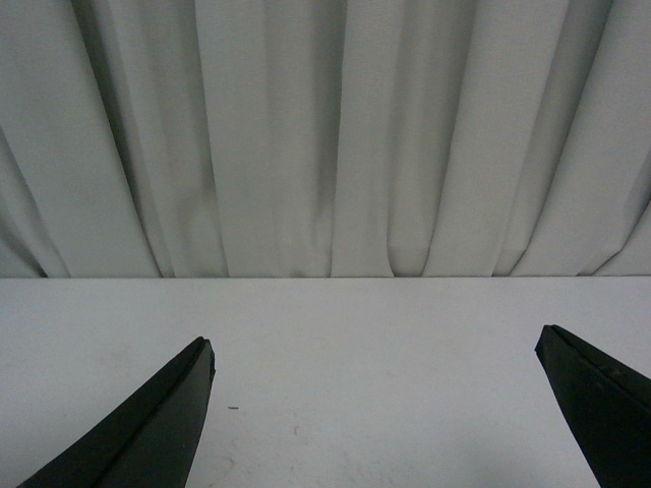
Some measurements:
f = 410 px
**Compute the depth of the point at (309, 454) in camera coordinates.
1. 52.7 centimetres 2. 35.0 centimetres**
2.

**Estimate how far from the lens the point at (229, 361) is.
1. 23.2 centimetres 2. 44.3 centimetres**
2.

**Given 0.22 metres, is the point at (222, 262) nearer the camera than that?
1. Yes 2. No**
2.

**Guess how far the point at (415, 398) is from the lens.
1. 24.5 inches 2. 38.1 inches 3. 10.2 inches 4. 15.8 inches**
4.

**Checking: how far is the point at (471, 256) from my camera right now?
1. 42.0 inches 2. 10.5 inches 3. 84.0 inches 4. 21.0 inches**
4.

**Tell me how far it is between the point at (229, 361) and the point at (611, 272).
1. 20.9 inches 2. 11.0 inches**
1.

